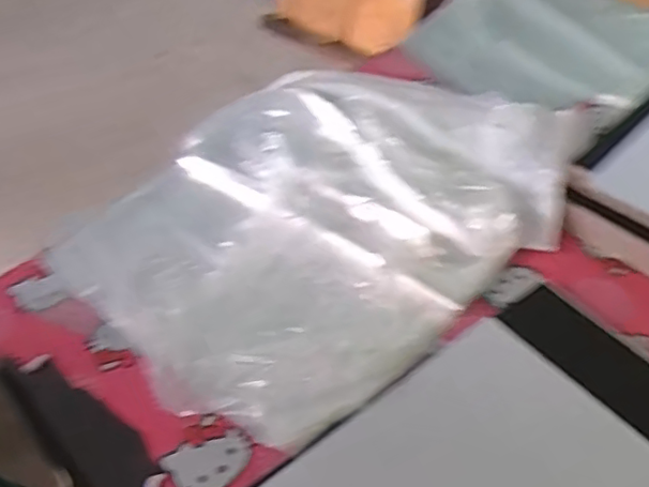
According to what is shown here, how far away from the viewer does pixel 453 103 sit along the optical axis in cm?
102.7

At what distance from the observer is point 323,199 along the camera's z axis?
2.860 ft

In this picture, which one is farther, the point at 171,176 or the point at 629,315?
the point at 171,176

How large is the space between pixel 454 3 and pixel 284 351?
908 millimetres

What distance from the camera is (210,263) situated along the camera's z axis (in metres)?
0.823

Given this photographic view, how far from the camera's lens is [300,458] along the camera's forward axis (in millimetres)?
626

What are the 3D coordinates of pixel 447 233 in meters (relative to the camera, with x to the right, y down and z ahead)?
(0.153, -0.012, 0.826)

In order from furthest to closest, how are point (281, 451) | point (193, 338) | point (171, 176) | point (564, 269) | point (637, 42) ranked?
point (637, 42) → point (171, 176) → point (564, 269) → point (193, 338) → point (281, 451)

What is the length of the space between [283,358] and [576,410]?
303 mm

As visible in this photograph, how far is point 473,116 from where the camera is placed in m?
1.019

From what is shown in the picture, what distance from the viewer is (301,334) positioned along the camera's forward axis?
0.730 metres

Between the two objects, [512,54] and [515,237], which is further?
[512,54]

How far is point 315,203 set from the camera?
862 mm

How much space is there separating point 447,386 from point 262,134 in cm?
46.3

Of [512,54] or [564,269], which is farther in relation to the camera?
[512,54]

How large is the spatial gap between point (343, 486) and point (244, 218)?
1.218ft

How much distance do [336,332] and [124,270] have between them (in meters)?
0.284

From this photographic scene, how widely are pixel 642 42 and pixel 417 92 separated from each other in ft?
1.605

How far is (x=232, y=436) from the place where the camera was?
661 millimetres

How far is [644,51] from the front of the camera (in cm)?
122.3

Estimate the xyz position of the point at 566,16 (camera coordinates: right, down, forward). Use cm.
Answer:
(44.4, -41.8, 123.6)

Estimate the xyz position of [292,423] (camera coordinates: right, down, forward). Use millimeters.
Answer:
(-32, 184, 664)

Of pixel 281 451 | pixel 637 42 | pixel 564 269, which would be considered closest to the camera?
pixel 281 451
